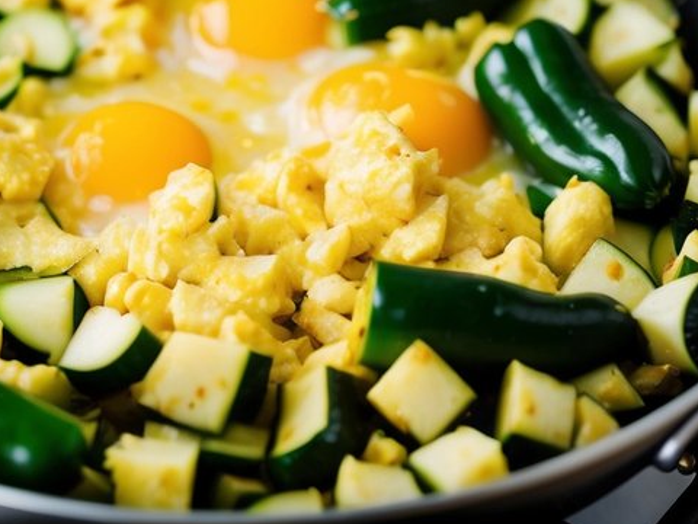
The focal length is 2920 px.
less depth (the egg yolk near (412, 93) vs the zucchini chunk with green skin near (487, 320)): The zucchini chunk with green skin
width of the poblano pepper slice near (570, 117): 27 mm
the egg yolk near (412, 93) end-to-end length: 46 mm
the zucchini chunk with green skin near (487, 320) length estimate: 62 mm
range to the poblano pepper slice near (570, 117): 715 mm
